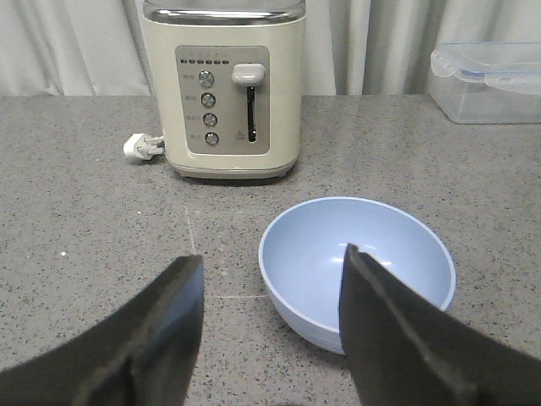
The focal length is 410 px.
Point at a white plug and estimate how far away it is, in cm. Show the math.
Location: (141, 147)
Endpoints: (142, 134), (144, 159)
Size in pixels = √((144 - 142)² + (159 - 134)²) = 25 px
Real size ≈ 3.0 cm
Distance = focal length × real size / size in pixels = 410 × 3.0 / 25 = 49.2 cm
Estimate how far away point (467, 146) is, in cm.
52.8
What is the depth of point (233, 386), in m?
0.274
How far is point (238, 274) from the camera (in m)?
0.353
